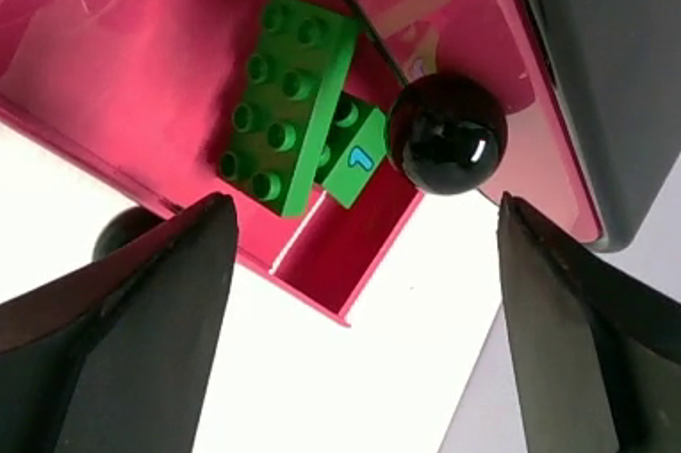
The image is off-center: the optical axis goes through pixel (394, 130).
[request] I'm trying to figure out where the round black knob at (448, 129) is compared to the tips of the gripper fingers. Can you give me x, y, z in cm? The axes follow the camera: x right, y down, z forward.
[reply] (1.9, -1.7, 1.6)
